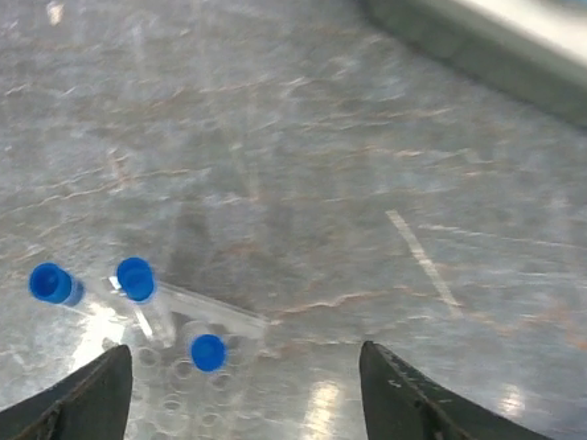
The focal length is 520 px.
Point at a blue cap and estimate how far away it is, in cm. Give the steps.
Pixel: (208, 350)
Edge pixels: (208, 334), (208, 371)
Apparent span = 371 − 334 = 37 px
Physical span ≈ 1.3 cm
Distance from the camera = focal length × physical span / apparent span = 520 × 1.3 / 37 = 18.3 cm
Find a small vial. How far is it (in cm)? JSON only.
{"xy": [134, 272], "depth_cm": 17.4}
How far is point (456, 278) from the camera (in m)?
0.286
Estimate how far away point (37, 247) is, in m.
0.256
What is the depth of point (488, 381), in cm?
28.8
